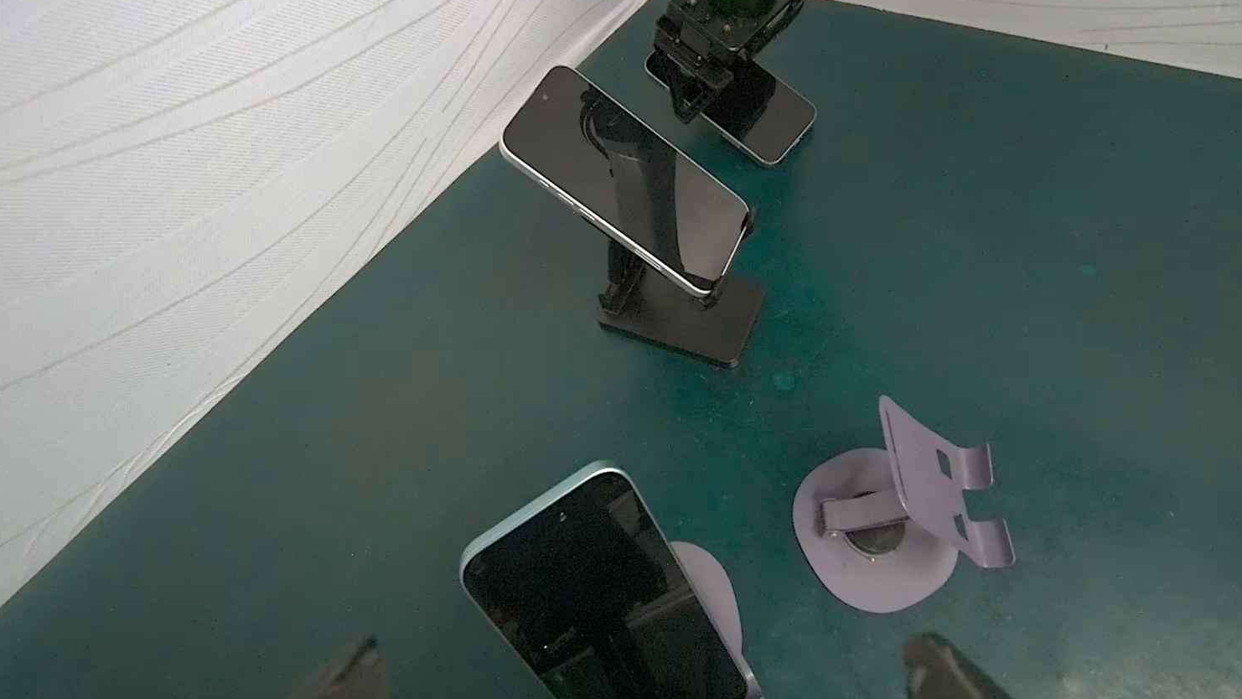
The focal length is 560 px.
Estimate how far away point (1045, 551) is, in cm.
29.7
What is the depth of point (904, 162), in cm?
44.9
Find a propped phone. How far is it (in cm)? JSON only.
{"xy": [572, 574], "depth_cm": 21.5}
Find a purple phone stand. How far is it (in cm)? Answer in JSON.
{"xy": [885, 525], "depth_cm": 29.6}
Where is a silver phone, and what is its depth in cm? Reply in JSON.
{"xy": [595, 155], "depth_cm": 32.7}
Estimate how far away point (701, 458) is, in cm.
36.3
